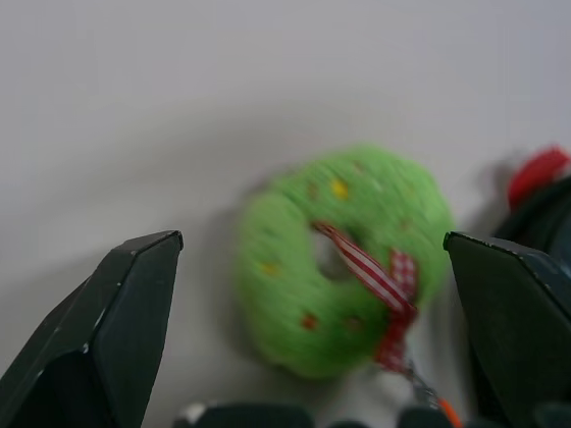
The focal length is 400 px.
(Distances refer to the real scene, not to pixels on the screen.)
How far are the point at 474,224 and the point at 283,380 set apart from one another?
0.085 m

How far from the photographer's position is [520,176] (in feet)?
0.477

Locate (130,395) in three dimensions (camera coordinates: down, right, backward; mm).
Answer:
(31, -27, -68)

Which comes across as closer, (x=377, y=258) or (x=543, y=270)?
(x=543, y=270)

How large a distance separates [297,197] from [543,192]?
0.291ft

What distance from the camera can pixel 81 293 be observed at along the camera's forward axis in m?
0.068

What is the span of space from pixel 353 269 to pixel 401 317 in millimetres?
17

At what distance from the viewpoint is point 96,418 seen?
2.47 inches

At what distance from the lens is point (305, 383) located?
0.371 feet

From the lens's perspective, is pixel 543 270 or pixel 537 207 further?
pixel 537 207

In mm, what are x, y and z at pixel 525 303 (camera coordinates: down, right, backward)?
(16, 44, -73)

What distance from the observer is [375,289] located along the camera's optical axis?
0.105 m

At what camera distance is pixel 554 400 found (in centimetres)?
6.5

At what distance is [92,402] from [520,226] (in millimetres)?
134

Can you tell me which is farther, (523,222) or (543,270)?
(523,222)

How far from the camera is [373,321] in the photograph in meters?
0.106

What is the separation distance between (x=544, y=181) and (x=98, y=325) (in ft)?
0.487

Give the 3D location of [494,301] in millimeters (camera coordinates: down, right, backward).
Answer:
(18, 43, -83)

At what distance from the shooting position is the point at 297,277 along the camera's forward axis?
10.6 cm

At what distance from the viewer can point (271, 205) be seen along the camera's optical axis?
11.6 centimetres
